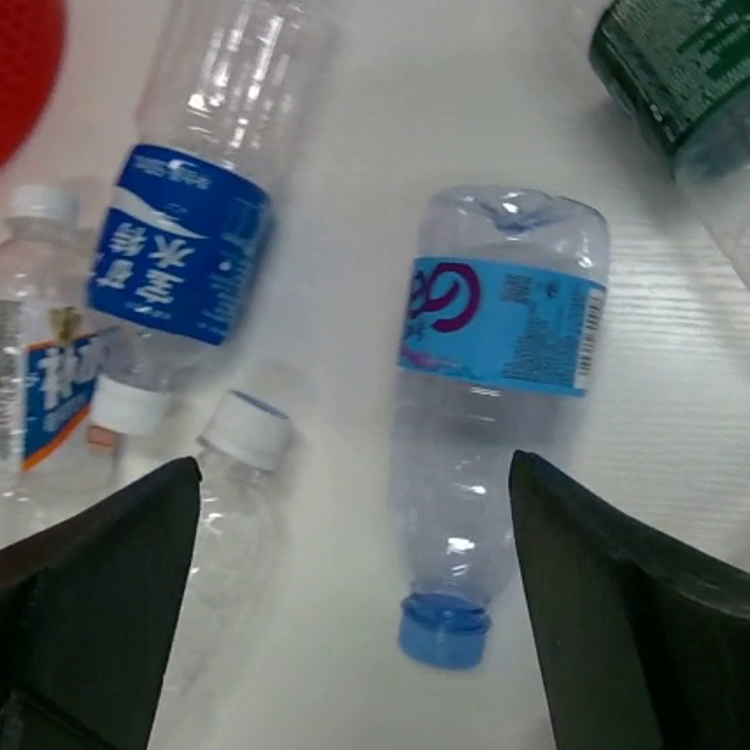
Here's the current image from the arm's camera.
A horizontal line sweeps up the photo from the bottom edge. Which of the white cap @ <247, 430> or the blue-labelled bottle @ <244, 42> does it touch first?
The white cap
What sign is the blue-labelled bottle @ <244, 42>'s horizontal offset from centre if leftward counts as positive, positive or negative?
Positive
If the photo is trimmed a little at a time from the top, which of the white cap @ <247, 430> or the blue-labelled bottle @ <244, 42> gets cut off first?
The blue-labelled bottle
